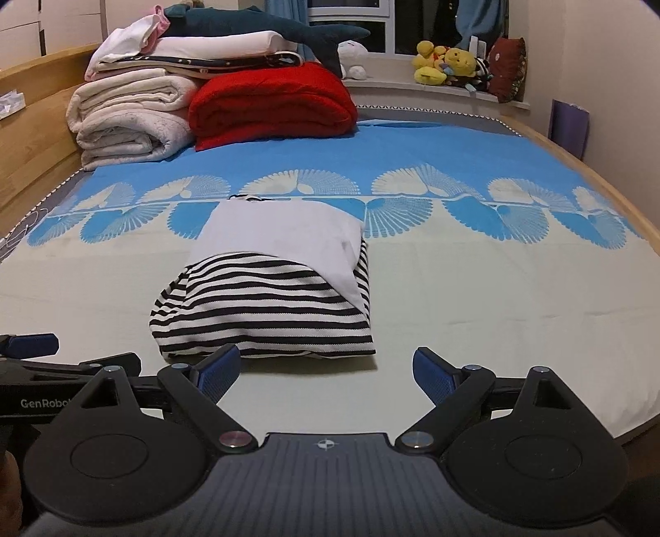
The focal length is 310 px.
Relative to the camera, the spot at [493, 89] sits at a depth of 47.6in.
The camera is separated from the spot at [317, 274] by 13.0in.
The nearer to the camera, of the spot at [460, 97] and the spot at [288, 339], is the spot at [288, 339].
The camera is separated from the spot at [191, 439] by 2.1in.
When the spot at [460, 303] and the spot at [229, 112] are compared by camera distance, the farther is the spot at [229, 112].
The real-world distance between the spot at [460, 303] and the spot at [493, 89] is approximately 57.7in.
